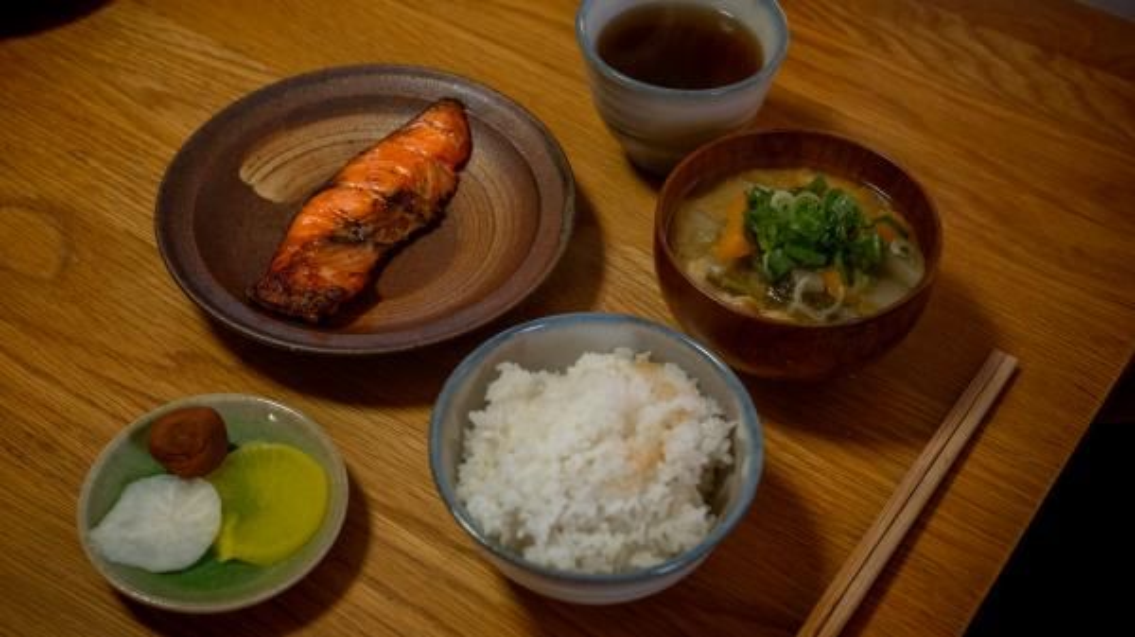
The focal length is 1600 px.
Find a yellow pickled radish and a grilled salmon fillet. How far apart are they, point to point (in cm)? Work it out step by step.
Yellow pickled radish: pixel (267, 501), depth ≈ 57.5 cm
Grilled salmon fillet: pixel (366, 214), depth ≈ 67.0 cm
Difference across the image ≈ 11.2 cm
Depth difference = 67.0 − 57.5 = 9.5 cm
Distance = √(difference across the image² + depth difference²) = √(11.2² + 9.5²) = 14.7 cm
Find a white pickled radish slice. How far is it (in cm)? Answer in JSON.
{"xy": [159, 524], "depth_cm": 56.3}
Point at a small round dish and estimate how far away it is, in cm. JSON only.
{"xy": [307, 150], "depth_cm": 70.8}
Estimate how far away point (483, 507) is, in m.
0.54
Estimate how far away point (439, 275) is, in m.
0.66
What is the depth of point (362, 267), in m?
0.65
